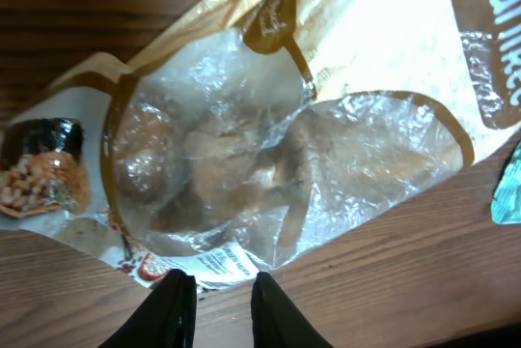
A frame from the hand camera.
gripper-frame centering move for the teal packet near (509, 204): Right 191 mm / down 35 mm.
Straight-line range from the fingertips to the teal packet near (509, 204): 220 mm.
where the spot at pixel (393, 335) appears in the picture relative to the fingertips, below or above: Below.
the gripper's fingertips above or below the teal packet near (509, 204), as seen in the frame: Below.
